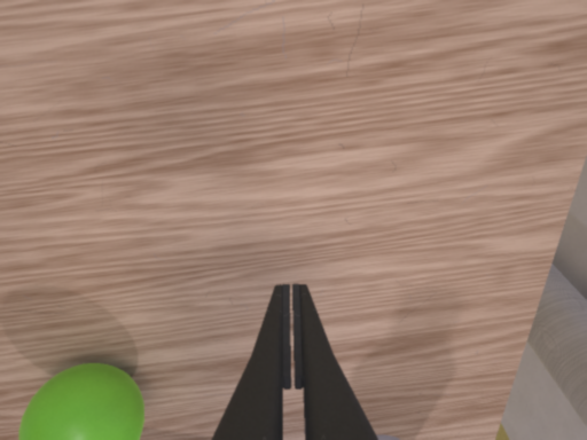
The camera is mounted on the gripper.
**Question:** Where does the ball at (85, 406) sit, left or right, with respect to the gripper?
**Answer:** Left, judging by the image.

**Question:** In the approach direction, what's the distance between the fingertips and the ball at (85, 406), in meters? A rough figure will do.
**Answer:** The ball at (85, 406): 0.03 m.

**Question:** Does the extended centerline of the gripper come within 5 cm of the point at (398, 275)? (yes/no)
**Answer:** No

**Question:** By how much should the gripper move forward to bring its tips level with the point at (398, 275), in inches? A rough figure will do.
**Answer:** Looks like 3 in.

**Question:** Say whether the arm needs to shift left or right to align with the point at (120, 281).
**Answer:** Left, I think.

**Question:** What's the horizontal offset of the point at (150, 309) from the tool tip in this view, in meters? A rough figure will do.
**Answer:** 0.08 m left or so.

